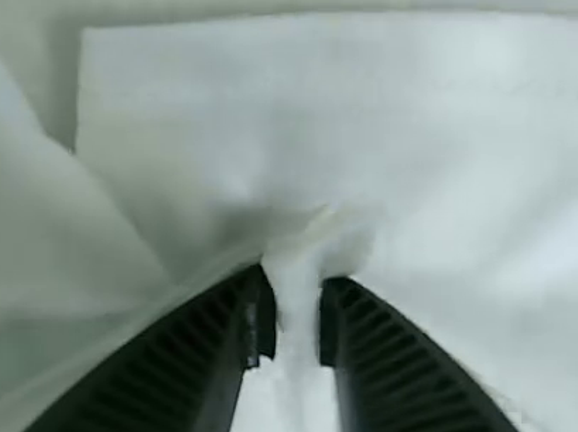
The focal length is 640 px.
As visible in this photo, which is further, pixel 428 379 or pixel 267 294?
pixel 267 294

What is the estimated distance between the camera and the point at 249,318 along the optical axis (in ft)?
0.399

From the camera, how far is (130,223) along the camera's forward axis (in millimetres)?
128

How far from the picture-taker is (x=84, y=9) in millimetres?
107

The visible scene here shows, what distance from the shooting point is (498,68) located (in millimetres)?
110

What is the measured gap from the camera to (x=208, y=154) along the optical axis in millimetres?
120

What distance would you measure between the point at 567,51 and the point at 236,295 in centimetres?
7.4

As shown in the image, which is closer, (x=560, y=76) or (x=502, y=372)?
(x=560, y=76)

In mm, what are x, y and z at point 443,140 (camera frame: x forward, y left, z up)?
(117, -29, 14)

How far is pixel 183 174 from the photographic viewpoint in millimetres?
122

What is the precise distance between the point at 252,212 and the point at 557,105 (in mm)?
60

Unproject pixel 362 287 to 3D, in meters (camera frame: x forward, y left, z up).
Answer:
(0.123, -0.014, -0.014)

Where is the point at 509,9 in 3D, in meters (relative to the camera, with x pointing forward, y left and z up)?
(0.104, -0.037, 0.034)

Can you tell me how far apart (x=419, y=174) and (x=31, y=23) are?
2.88 inches

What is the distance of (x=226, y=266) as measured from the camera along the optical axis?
0.129 m

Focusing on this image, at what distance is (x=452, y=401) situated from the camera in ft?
0.310

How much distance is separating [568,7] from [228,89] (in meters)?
0.059

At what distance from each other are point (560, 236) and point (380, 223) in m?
0.035

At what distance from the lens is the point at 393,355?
0.105 meters

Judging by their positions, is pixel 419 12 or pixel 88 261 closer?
pixel 419 12
